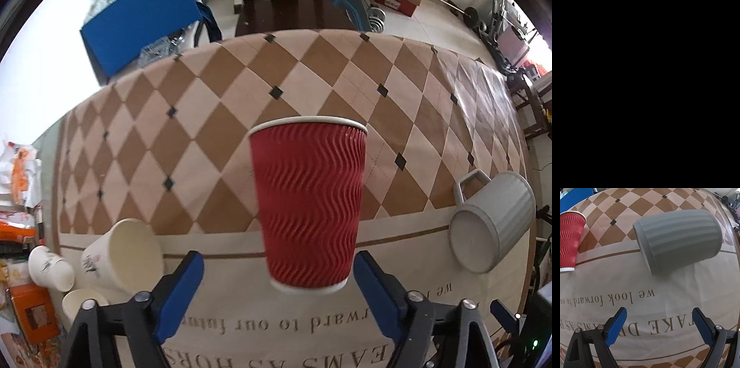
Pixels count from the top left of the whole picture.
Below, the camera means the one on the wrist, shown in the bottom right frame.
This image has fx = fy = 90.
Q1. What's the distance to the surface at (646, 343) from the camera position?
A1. ~5.6 inches.

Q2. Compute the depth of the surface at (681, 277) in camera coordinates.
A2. ~6.0 inches.

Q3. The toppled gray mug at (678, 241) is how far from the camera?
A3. ~3.0 inches.

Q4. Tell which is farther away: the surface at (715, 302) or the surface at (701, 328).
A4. The surface at (715, 302).

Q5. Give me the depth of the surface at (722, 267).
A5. ~6.3 inches.

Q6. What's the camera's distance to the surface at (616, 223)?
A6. ~6.0 inches.

